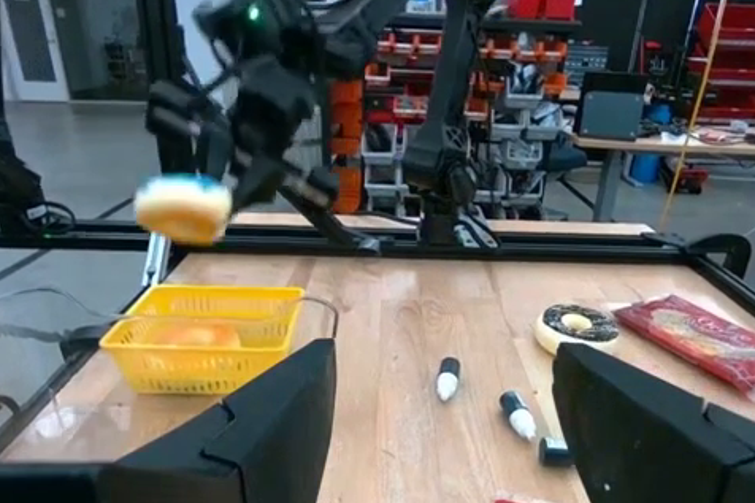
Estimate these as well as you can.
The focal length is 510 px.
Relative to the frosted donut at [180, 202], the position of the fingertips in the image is lower.
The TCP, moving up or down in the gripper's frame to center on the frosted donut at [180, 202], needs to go 3.2 centimeters down.
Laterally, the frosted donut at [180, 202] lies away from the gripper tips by 17.2 centimeters left.
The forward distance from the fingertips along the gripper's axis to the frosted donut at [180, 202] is 28.2 centimeters.
